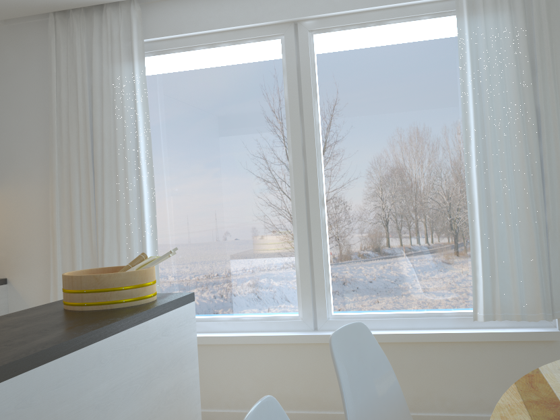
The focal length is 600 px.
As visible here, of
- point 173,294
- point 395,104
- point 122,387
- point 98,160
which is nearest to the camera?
point 122,387

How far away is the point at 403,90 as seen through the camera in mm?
3555

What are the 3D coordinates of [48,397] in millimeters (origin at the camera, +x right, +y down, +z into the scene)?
(-635, 514, 1666)

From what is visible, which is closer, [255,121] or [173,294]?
[173,294]

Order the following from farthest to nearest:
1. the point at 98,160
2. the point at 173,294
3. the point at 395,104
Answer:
the point at 98,160 → the point at 395,104 → the point at 173,294

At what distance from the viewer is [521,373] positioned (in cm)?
333

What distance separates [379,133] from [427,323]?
1156 millimetres

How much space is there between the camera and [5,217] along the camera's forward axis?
413 cm

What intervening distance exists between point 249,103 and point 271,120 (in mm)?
185

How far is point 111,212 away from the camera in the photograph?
3.83 m

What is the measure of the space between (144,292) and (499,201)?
1.97 meters

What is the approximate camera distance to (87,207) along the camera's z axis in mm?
3901

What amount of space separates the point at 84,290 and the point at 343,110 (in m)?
1.97

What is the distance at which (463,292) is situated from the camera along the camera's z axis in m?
3.49

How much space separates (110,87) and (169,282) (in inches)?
52.2

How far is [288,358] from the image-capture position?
3.66 metres

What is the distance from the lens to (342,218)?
3.66 meters

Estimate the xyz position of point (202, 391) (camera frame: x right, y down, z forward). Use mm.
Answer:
(-486, 1135, 3794)

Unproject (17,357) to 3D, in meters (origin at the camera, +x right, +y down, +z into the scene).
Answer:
(-0.68, 0.38, 1.58)

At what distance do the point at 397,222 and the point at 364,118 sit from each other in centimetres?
66

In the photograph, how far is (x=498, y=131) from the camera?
326 cm

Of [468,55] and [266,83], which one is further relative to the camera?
[266,83]

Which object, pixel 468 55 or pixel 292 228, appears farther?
pixel 292 228
